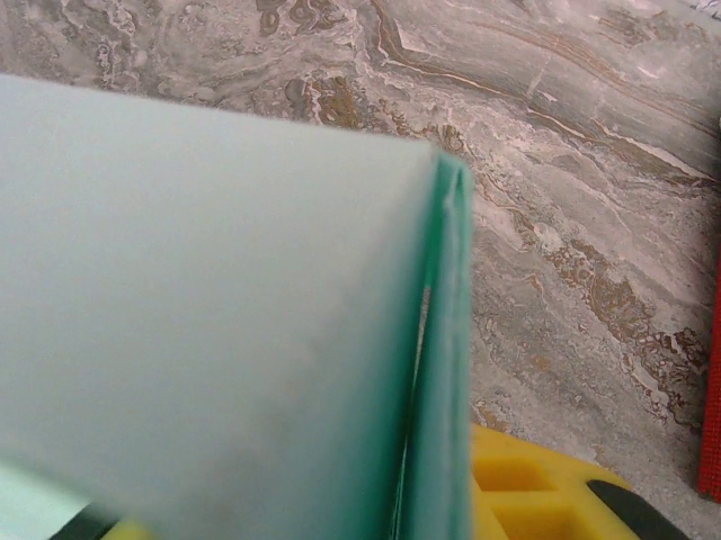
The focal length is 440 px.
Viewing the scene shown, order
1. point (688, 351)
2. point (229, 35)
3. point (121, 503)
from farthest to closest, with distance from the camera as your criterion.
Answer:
point (229, 35) → point (688, 351) → point (121, 503)

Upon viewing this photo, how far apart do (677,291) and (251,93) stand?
0.815 feet

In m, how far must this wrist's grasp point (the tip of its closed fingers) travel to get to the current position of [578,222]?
0.191

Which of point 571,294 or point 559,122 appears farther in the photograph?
point 559,122

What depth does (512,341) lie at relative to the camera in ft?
0.694

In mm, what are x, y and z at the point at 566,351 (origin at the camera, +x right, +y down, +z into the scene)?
(99, 40, 213)

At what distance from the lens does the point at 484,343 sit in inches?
8.26

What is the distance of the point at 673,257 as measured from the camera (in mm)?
234

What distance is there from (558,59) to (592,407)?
202 mm

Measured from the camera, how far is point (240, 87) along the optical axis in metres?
0.235

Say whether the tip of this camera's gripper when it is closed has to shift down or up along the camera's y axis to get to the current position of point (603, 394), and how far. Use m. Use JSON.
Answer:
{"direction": "down", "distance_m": 0.024}

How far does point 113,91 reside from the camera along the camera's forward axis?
0.744 feet

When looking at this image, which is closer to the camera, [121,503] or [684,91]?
[121,503]

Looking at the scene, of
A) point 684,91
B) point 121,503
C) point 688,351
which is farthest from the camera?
point 684,91

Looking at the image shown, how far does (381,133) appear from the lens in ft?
0.776

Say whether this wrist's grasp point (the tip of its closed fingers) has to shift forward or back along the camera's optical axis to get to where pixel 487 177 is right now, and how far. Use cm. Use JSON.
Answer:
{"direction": "forward", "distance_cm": 14.2}

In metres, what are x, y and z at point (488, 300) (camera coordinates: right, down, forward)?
(0.062, 0.015, 0.216)

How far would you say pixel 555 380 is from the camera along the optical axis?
0.208m

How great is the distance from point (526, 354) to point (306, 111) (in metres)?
0.168

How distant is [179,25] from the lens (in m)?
0.242

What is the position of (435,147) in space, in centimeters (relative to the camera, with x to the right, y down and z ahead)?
(4.0, -6.6, 23.7)

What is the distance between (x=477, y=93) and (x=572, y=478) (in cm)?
23.1

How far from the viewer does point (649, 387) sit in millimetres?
212

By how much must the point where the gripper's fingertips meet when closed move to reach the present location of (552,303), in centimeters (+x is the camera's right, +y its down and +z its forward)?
(9.4, -1.9, 12.6)

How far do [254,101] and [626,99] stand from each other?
218 millimetres

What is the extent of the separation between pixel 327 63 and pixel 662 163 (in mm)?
200

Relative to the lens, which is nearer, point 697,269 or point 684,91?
point 697,269
